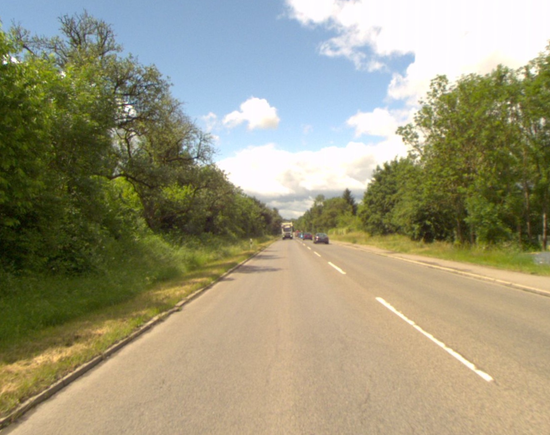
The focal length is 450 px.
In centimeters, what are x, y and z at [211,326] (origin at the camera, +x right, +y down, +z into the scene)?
(-115, 201, 826)

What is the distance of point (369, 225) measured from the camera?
209 ft

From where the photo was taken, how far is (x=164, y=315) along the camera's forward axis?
909 centimetres

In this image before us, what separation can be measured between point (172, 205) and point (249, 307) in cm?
2543

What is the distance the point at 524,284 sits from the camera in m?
13.2

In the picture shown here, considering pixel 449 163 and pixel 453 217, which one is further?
pixel 453 217

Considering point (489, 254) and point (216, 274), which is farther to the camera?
point (489, 254)

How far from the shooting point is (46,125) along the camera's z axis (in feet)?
38.6

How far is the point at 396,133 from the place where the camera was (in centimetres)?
3753

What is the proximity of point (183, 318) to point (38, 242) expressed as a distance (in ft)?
18.0

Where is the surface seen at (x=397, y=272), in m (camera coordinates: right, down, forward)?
(4.96, 2.24, 18.10)

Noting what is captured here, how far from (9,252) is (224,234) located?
3684cm

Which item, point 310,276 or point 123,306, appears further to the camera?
point 310,276

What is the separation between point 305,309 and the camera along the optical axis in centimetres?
988

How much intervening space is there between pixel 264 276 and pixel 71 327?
359 inches

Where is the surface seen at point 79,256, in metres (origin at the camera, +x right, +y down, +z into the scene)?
(-5.98, 1.21, 14.00)

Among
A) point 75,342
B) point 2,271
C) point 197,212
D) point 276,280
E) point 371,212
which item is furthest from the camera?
point 371,212

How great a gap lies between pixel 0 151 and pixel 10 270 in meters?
3.24

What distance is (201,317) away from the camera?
918cm

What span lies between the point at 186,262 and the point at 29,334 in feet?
39.6

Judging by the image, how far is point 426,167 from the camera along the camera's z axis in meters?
37.0

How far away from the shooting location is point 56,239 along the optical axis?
1397 centimetres

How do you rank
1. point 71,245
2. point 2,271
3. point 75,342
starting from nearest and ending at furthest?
1. point 75,342
2. point 2,271
3. point 71,245
